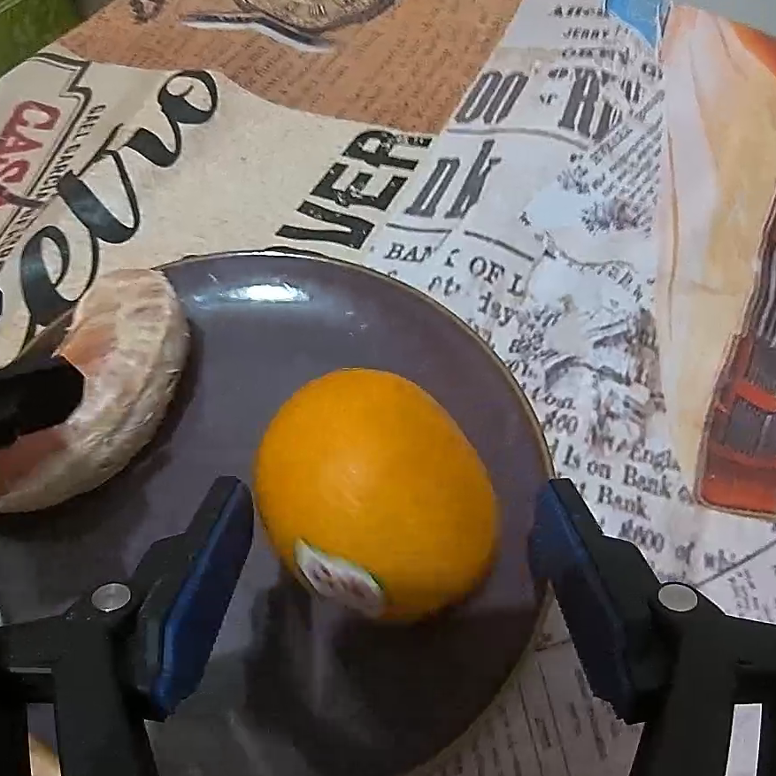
> How wide is the whole orange, so I know how far to open the claw?
1. 5.2 cm 2. 18.0 cm 3. 33.5 cm 4. 9.7 cm
1
> Which is nearest the camera out of the peeled pink pomelo segment and the whole orange?
1. the whole orange 2. the peeled pink pomelo segment
1
> Please report the distance between the lens and the dark brown plate.
1. 17.6 cm 2. 4.6 cm 3. 7.2 cm 4. 11.3 cm
4
> Estimate the distance that separates the peeled pink pomelo segment near (123, 380) and the whole orange near (374, 492).
1. 9.3 cm 2. 19.7 cm 3. 41.7 cm
1
